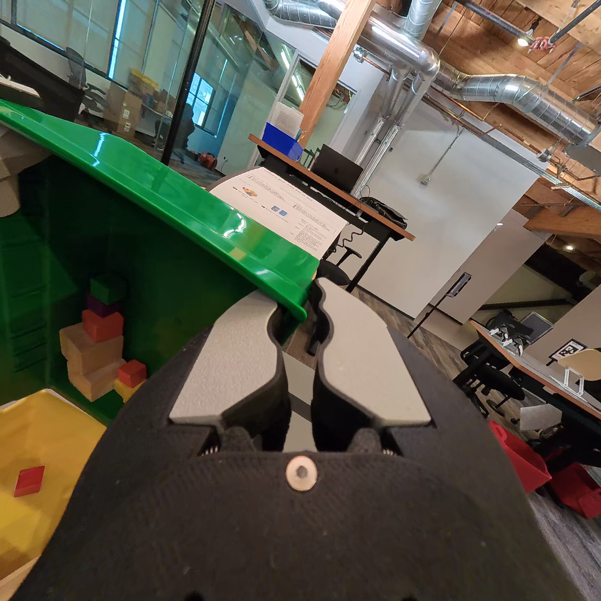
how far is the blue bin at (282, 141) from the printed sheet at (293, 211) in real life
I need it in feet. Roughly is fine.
4
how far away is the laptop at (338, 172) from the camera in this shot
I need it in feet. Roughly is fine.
6
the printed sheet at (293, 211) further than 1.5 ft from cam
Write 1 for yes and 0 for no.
1
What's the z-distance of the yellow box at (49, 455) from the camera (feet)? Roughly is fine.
1
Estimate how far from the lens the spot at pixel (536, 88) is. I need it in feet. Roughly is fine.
7
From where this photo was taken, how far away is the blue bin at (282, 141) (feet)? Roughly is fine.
5
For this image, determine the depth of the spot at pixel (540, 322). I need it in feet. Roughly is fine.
9
